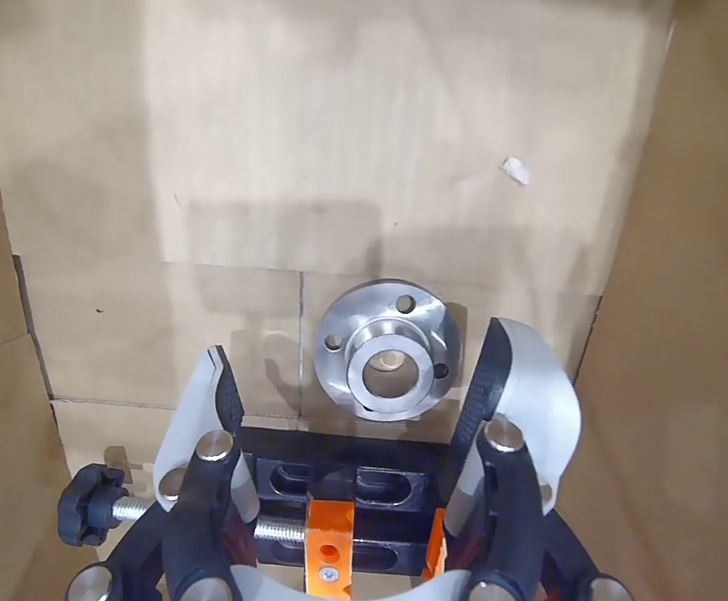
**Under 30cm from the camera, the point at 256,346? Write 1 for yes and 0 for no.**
1

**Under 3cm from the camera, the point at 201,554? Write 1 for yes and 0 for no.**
0

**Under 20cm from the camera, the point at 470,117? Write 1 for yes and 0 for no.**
1

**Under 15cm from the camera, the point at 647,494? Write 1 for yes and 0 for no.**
1

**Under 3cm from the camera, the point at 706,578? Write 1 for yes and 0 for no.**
0

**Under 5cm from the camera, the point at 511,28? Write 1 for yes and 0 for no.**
0

